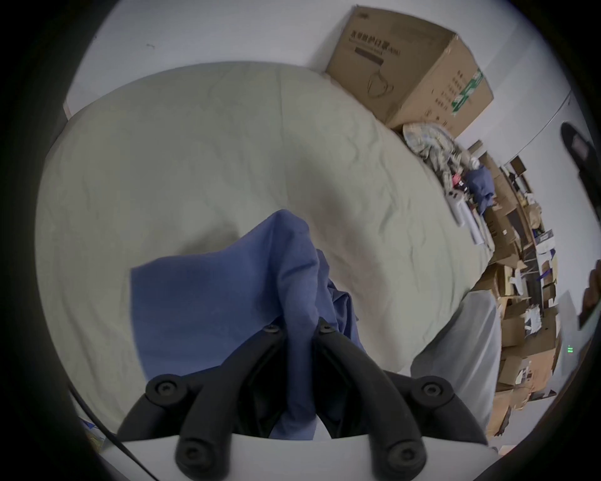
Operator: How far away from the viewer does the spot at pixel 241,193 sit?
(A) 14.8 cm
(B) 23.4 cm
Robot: B
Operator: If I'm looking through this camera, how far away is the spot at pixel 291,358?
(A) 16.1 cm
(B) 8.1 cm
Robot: B
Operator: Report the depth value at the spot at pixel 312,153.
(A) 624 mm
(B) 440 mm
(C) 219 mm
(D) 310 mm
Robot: D
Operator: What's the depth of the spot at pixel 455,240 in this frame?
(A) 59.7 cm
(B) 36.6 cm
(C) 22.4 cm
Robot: B
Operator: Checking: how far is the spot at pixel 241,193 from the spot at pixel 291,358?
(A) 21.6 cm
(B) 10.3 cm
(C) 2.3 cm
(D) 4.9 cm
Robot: A
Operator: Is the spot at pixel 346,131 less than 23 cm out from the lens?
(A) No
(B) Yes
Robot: A
